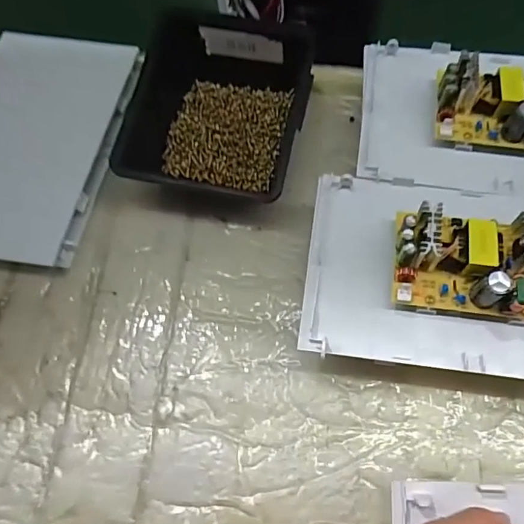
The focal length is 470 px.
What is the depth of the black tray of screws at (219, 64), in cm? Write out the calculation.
Opposite edges: (135, 88), (304, 118)
True size: about 13.1 cm
Apparent size = sqrt((304 - 135)^2 + (118 - 88)^2) = 172 px
Distance from the camera = focal length * true size / apparent size = 470 * 13.1 / 172 = 35.8 cm
